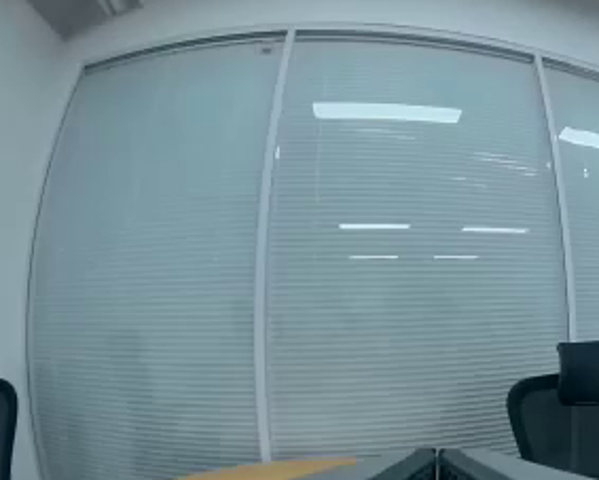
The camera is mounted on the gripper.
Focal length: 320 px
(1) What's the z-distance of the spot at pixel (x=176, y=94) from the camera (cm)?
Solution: 134.1 centimetres, roughly.
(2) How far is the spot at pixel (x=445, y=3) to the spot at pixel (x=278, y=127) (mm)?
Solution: approx 1000 millimetres
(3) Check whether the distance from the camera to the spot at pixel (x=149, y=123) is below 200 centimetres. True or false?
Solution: true
